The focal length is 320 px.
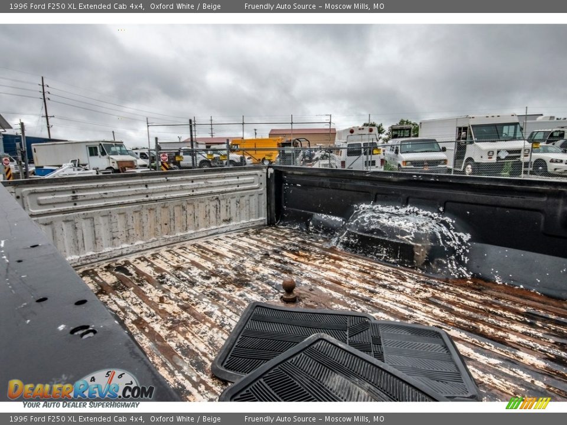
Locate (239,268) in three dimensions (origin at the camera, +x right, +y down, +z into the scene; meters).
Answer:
(-0.47, 0.60, 3.43)

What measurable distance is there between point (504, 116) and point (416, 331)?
1471 centimetres

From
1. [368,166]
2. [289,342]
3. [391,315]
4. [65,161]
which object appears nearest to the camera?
[289,342]

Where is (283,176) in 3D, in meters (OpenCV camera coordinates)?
(0.00, -0.58, 5.19)

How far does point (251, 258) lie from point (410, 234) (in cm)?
177

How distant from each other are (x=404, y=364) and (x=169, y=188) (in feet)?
11.2

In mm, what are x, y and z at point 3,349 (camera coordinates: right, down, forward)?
(-559, 274, 643)

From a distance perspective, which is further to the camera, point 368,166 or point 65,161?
point 65,161

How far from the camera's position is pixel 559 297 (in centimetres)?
262

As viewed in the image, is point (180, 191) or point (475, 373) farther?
point (180, 191)

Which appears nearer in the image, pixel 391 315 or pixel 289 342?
pixel 289 342

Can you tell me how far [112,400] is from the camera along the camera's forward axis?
0.61m

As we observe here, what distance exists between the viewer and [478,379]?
1805mm

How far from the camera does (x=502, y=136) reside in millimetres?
13117

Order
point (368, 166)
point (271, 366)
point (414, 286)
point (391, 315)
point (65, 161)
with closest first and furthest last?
point (271, 366) → point (391, 315) → point (414, 286) → point (368, 166) → point (65, 161)

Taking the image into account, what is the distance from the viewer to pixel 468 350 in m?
2.06

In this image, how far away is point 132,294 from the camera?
2.86 meters

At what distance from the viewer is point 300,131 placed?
5653 centimetres

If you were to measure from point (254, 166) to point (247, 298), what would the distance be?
2.72 m

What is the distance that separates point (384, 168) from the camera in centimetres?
1477

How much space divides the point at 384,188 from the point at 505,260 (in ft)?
4.75

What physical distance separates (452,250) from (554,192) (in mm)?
950

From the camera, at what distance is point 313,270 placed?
11.1 ft
